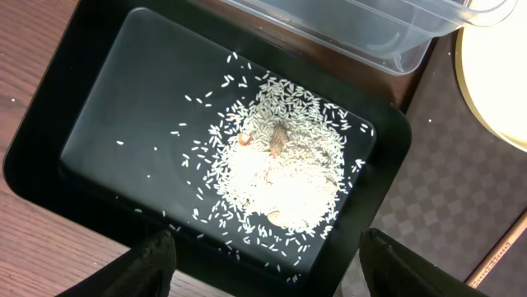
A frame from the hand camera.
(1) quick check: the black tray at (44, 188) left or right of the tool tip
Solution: left
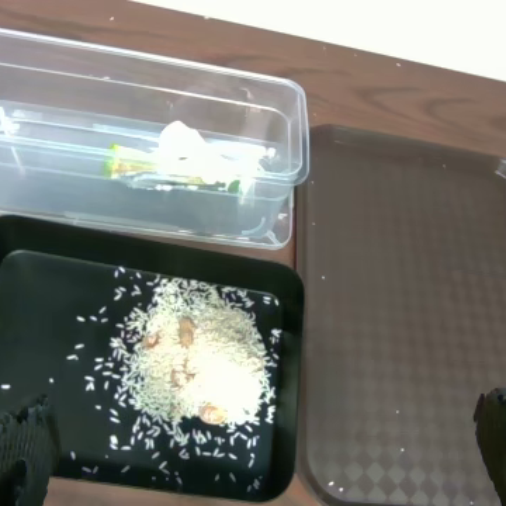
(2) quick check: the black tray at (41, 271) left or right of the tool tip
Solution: left
